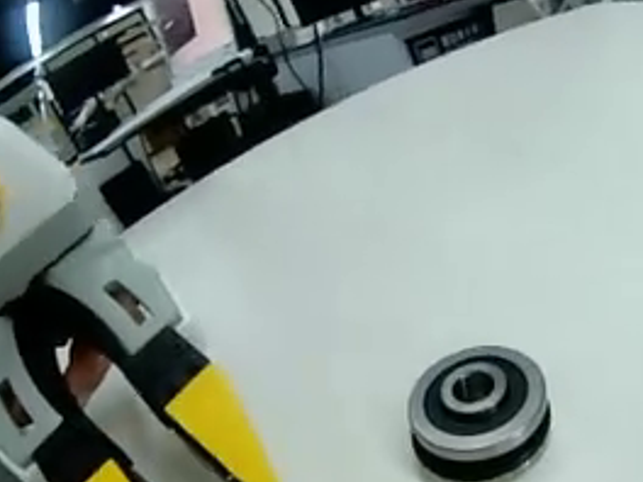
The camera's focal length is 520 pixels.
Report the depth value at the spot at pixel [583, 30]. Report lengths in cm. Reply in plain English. The distance from the camera to the spot at pixel [583, 30] is 67.4 centimetres.
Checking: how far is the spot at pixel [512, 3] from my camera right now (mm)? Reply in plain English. From where the picture was taken, the spot at pixel [512, 3] is about 2165 millimetres away.
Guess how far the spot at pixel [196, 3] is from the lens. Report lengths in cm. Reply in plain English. Measured from the camera, the spot at pixel [196, 3] is 76.6 centimetres away.
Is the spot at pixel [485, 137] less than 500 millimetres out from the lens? yes
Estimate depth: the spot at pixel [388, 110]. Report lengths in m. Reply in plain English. In camera coordinates, the spot at pixel [388, 110] has a depth of 0.563 metres.
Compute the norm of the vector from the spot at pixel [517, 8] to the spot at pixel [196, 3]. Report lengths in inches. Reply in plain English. From the spot at pixel [517, 8] to the spot at pixel [196, 3] it is 76.9 inches.
